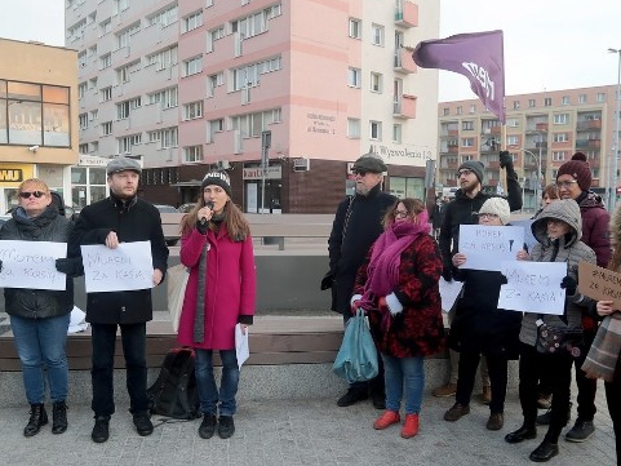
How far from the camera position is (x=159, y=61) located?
156 ft

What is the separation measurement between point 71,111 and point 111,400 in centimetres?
3313

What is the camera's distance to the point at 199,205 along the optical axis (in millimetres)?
4675

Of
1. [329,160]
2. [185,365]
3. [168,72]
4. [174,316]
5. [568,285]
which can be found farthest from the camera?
[168,72]

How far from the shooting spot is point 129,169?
14.9 feet

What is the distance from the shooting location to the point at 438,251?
479cm

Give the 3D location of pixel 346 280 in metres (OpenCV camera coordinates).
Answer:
(0.33, 0.43, 5.34)

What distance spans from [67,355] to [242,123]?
34614mm

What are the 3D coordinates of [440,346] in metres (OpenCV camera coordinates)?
(1.02, 0.89, 4.62)

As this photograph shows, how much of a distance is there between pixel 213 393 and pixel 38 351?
139 centimetres

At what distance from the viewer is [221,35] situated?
39.8 metres

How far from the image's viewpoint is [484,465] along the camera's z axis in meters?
4.11

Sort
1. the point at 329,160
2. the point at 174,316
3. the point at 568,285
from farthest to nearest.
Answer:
the point at 329,160 > the point at 174,316 > the point at 568,285

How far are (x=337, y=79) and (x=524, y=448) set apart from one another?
33294 mm

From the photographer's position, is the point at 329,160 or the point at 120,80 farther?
the point at 120,80

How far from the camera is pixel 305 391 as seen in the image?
5527mm

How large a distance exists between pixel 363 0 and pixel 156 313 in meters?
34.3

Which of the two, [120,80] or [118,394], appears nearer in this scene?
[118,394]

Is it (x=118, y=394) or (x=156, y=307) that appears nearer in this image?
(x=118, y=394)

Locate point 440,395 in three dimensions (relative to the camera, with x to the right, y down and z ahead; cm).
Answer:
(125, 155, 561)

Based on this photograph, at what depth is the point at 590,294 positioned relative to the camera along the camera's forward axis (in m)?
3.72

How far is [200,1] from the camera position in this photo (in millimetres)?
41467

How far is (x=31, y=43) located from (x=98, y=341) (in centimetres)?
3280
